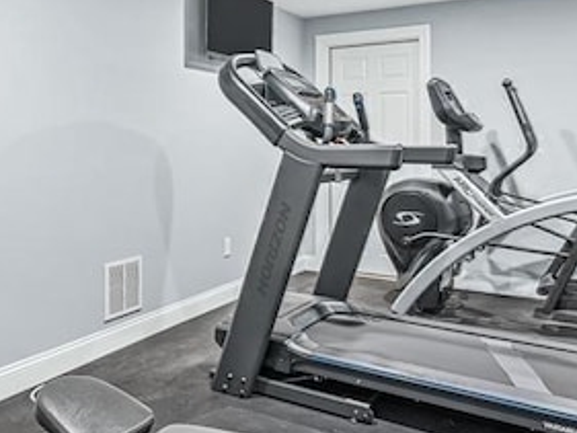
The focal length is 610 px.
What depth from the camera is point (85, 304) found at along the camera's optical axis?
3.07m

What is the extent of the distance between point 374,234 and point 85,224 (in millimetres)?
2792

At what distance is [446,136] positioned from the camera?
14.9 ft

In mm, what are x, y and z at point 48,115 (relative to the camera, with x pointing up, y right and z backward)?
(486, -1159, -2784)

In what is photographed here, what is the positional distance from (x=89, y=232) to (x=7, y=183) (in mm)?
574

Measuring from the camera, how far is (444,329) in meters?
3.13

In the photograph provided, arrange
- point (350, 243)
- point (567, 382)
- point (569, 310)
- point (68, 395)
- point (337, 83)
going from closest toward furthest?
point (68, 395) < point (567, 382) < point (350, 243) < point (569, 310) < point (337, 83)

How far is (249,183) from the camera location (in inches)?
181

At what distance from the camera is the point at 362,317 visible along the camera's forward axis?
3.25m

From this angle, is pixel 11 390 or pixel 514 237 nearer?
pixel 11 390

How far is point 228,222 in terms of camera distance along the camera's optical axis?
434 cm

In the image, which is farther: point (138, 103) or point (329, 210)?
point (329, 210)

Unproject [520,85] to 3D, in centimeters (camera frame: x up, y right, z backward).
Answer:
(99, 168, -464)

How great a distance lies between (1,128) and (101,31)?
0.83m

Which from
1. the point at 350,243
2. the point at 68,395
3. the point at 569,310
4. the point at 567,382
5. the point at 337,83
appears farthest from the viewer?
the point at 337,83

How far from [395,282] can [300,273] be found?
0.79 metres

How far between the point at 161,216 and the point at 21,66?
129cm

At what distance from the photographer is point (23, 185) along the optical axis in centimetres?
268

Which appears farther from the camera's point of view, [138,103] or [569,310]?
[569,310]

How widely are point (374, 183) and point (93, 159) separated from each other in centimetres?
144

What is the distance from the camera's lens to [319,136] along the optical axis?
2.69m

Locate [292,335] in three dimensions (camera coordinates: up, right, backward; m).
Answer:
(-0.52, 0.00, -2.82)

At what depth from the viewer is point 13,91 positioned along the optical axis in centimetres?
259
